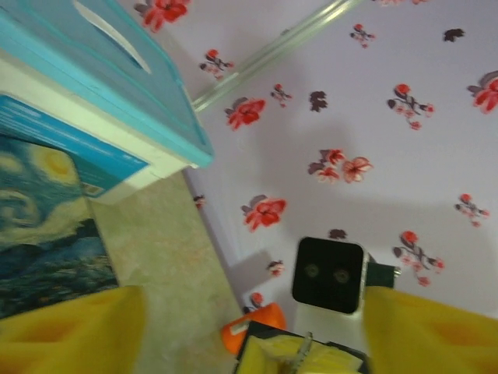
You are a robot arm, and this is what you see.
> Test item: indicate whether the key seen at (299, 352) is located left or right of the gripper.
Right.
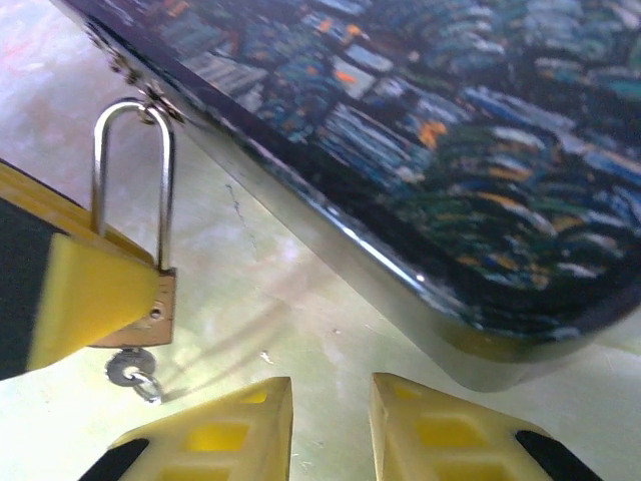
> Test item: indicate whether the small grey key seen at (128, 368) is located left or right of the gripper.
Left.
